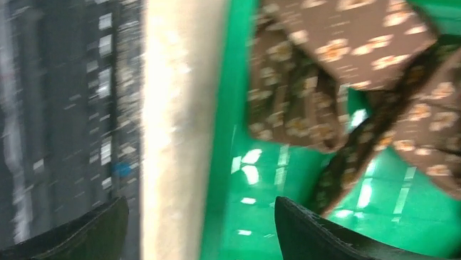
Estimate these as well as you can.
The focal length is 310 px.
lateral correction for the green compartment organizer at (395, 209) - Right: 0.134 meters.
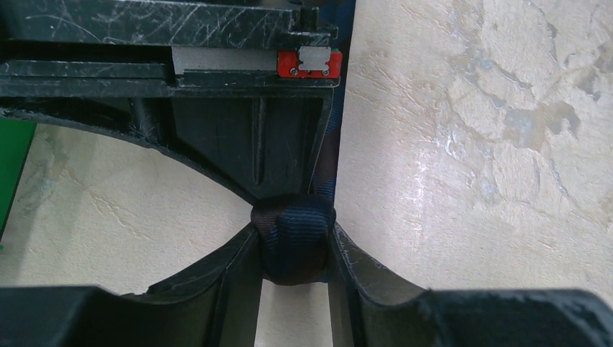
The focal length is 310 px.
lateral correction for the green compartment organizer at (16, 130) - Left: 0.152 meters.
